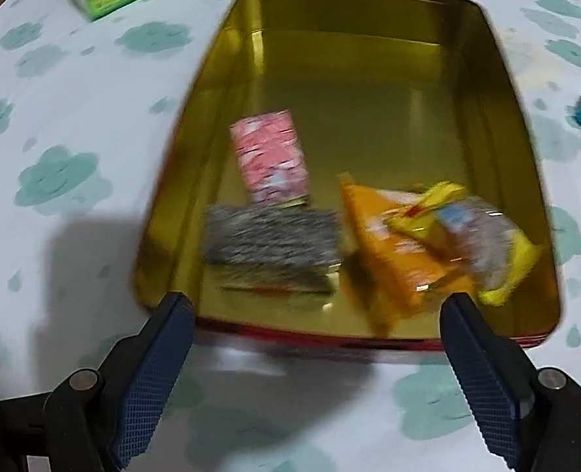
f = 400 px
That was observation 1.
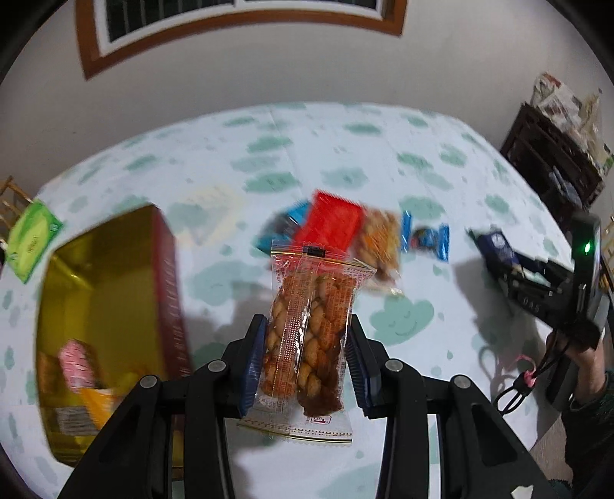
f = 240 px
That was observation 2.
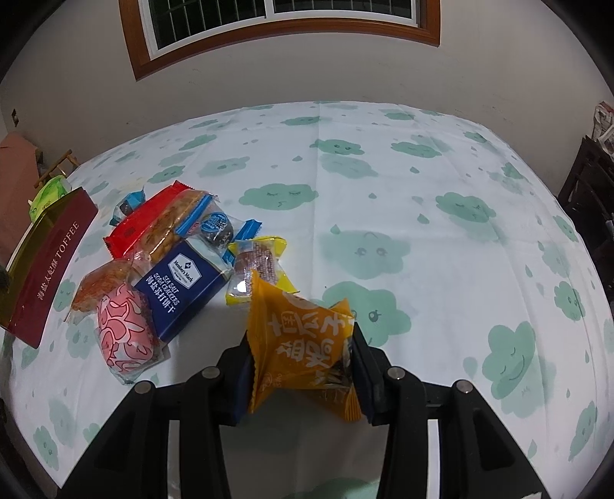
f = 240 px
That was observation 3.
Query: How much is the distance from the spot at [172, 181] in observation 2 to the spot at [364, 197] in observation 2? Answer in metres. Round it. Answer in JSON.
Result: {"value_m": 0.26}
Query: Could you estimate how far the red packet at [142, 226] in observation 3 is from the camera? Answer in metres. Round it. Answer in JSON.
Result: {"value_m": 0.19}
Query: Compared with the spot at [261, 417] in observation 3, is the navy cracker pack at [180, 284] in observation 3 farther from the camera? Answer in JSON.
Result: {"value": true}
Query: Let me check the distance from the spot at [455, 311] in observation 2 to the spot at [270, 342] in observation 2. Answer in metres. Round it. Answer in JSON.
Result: {"value_m": 0.19}
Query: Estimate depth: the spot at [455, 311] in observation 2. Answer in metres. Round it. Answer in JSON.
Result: {"value_m": 0.20}
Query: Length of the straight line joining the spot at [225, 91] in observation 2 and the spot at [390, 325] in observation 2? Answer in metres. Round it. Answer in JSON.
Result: {"value_m": 1.14}
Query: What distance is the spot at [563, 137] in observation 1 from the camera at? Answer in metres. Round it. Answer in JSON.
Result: {"value_m": 0.23}
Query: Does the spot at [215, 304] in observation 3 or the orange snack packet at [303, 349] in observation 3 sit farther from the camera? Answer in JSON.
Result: {"value": "spot at [215, 304] in observation 3"}
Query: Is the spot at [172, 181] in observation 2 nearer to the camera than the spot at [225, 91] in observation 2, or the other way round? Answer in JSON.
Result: {"value": "spot at [172, 181] in observation 2"}
